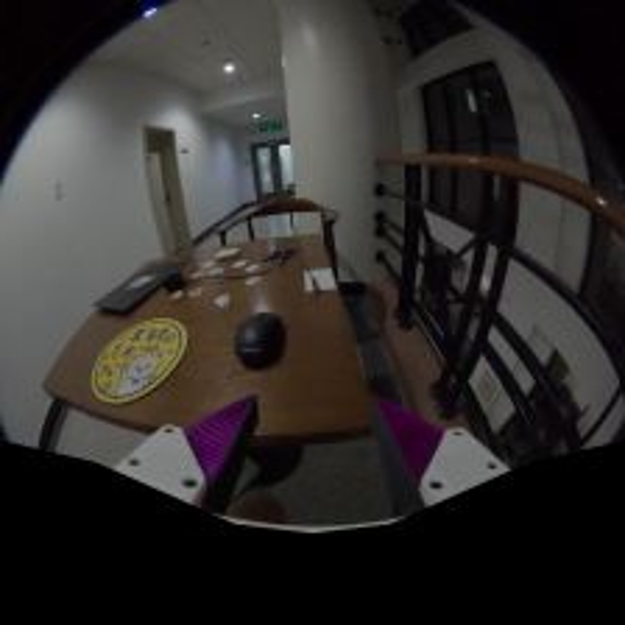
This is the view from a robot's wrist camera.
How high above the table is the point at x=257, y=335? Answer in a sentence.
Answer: Its height is 32 mm.
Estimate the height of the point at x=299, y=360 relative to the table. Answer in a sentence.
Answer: Its height is 0 mm.
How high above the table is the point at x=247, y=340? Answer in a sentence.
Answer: It's 30 mm up.
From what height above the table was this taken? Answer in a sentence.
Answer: It's 225 mm up.
